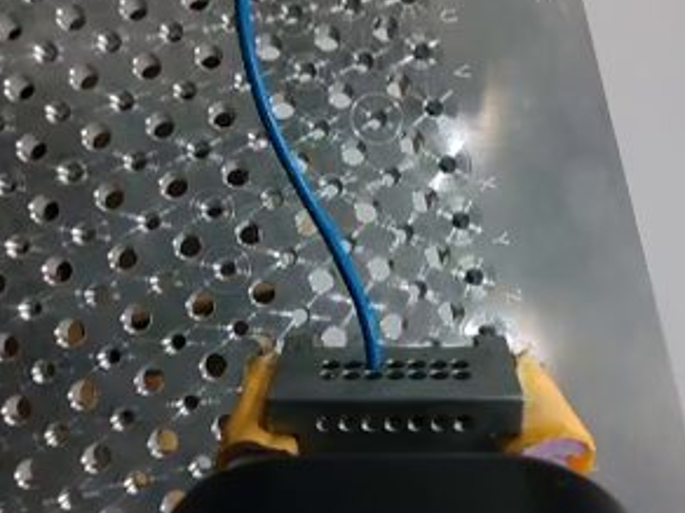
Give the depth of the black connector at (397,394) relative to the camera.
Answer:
4.2 in.
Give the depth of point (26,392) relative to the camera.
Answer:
8.8 in.
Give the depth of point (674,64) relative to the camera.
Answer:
10.1 in.
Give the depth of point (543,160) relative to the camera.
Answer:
9.6 in.
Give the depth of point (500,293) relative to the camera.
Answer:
9.3 in.
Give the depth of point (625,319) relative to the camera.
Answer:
9.4 in.
